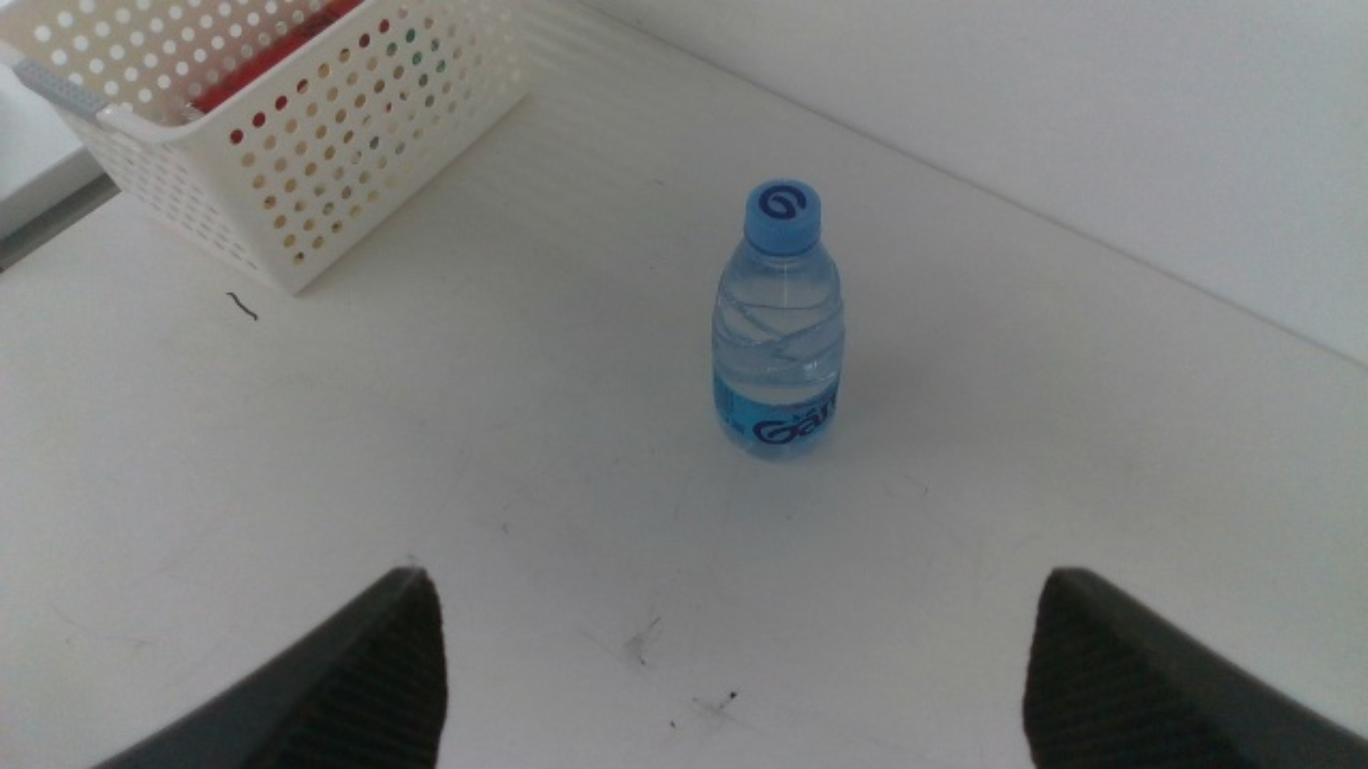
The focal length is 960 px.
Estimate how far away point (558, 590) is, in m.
0.479
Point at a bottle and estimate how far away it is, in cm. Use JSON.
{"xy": [776, 312], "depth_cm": 42.6}
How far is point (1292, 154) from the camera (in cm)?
48.2
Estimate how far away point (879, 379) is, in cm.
54.5
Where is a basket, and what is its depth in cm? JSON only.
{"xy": [278, 174], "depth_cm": 53.9}
